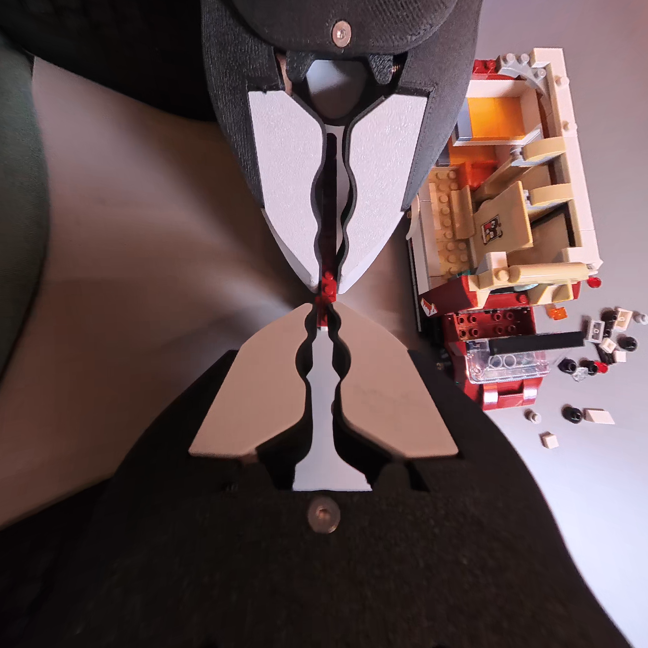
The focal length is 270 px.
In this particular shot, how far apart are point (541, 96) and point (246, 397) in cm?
20.8

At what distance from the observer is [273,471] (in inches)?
2.80

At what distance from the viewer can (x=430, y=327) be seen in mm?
179

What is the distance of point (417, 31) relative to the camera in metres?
0.085

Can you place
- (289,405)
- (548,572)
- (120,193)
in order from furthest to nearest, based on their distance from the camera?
(120,193) → (289,405) → (548,572)

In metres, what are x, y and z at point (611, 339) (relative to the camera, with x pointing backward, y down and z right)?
(-0.203, 0.012, 0.215)

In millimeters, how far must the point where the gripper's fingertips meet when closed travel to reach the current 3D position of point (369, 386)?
70

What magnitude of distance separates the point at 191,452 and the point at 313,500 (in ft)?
0.104

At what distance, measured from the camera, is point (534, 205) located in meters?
0.136

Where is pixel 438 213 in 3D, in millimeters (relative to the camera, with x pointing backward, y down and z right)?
(-177, -72, 75)

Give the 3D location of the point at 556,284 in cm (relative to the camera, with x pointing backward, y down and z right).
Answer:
(-13.7, -2.0, 11.7)

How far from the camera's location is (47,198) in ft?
0.559

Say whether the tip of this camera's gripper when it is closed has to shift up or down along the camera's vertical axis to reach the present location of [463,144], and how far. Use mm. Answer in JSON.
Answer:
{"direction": "up", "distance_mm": 95}

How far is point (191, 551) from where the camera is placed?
0.045m

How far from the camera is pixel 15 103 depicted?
16.8 centimetres

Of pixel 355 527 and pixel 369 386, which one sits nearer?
pixel 355 527

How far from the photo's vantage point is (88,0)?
165mm

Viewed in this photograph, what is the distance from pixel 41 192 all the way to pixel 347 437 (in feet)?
0.764

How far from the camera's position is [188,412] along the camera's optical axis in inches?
2.88

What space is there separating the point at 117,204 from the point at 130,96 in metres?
0.076

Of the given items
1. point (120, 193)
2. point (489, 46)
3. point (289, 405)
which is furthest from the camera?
point (489, 46)

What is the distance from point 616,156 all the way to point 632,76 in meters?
0.076

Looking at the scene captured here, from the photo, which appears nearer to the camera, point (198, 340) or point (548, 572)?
point (548, 572)

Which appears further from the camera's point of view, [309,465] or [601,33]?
[601,33]

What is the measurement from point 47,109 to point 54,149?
0.028 metres

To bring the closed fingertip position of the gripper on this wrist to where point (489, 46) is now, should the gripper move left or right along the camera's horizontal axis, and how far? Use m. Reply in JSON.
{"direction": "right", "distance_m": 0.132}

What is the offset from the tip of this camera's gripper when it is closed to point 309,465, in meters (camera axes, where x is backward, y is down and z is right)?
(-0.030, 0.099, -0.009)
